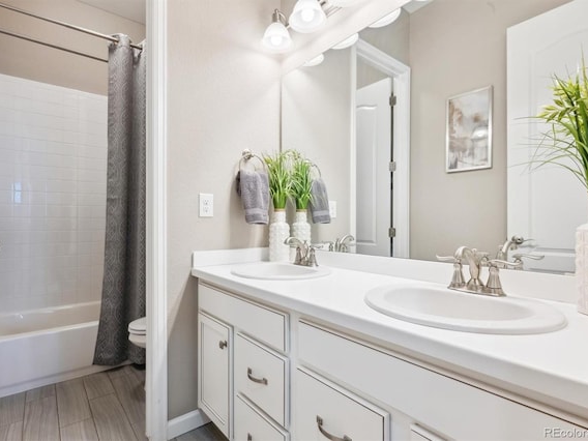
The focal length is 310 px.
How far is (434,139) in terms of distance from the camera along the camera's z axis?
1226 millimetres

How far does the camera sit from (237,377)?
3.91 feet

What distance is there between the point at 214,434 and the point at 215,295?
697 mm

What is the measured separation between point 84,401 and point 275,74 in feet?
7.08

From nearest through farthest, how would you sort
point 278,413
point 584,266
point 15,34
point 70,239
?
point 584,266 → point 278,413 → point 15,34 → point 70,239

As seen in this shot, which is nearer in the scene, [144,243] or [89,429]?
[89,429]

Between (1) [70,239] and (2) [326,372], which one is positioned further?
(1) [70,239]

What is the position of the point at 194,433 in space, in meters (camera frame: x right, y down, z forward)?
(-0.47, 1.01, 1.45)

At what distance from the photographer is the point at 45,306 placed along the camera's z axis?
2272 mm

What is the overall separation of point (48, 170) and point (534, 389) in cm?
297

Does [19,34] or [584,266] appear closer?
[584,266]

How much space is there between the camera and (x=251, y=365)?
111 cm

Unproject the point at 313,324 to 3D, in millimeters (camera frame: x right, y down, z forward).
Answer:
(53, 296, 888)

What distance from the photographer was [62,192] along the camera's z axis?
2.37 m

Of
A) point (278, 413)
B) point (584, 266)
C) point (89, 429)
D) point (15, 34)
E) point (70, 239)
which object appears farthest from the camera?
point (70, 239)

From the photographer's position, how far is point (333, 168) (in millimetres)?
1649

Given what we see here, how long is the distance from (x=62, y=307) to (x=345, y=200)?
2314 millimetres

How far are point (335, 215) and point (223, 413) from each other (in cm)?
103

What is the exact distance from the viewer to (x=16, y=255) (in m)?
2.18

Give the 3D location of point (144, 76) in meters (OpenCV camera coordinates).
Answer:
(-0.96, -0.93, 1.95)

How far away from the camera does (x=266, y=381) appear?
104 cm

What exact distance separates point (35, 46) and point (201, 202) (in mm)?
2025

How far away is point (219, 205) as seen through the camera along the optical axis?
1591 millimetres
